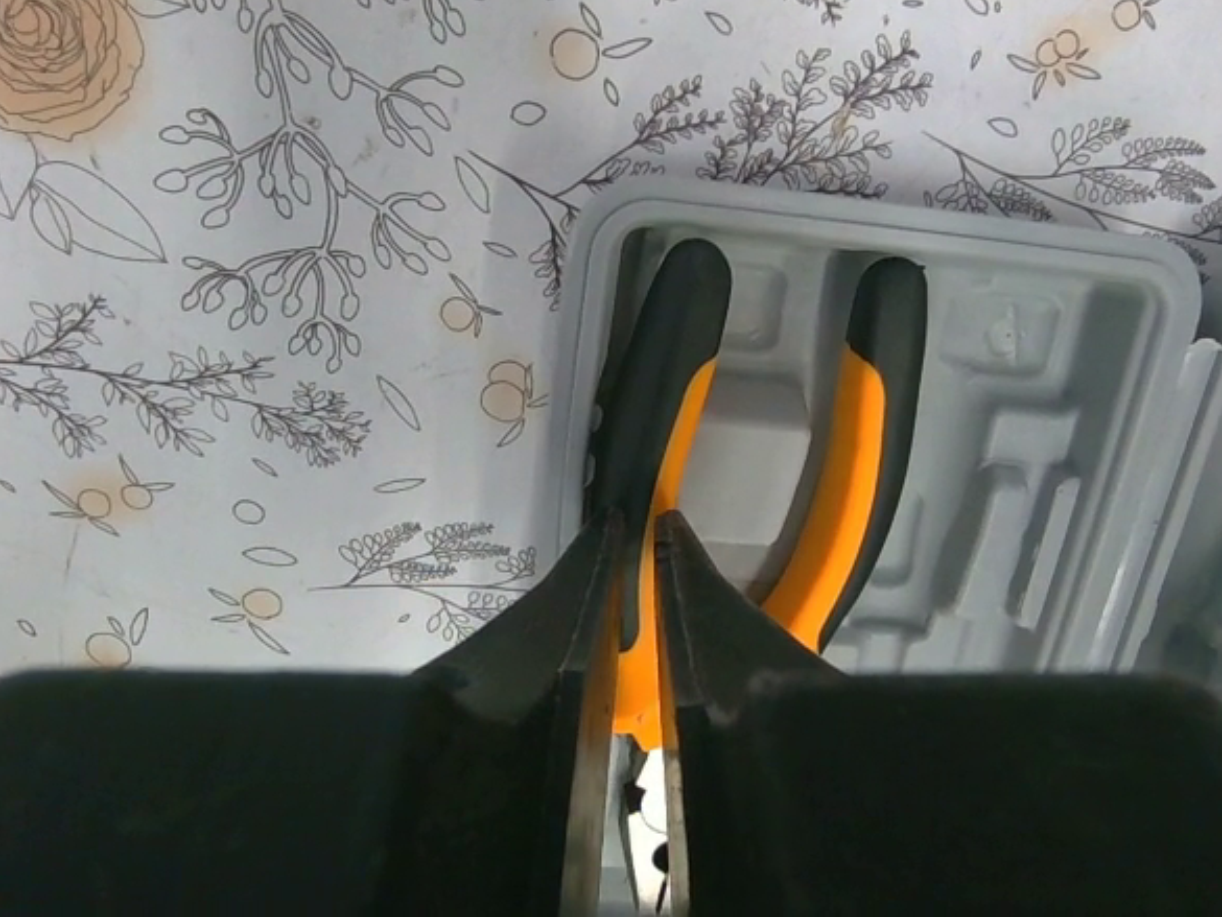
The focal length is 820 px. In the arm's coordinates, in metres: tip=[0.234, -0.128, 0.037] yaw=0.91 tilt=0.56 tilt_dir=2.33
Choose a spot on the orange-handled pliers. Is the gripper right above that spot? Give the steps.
Orange-handled pliers: at (661, 385)
Spot straight below the gripper: (623, 467)
Error right in the image ≈ 0.005 m
Error up in the image ≈ 0.026 m
Image right, in the arm's axes = (cos(yaw), sin(yaw)) = (cos(0.91), sin(0.91)) = (0.614, 0.790)
Image up, in the arm's axes = (-sin(yaw), cos(yaw)) = (-0.790, 0.614)
Move = error right · image right + error up · image up = 0.005 · (0.614, 0.790) + 0.026 · (-0.790, 0.614) = (-0.017, 0.020) m
Goal = tip + move = (0.234, -0.128) + (-0.017, 0.020) = (0.217, -0.108) m
Length of the move = √((-0.017)² + 0.020²) = 0.026 m
Lined up (within 0.02 m)? 0.026 ≥ 0.02, so no
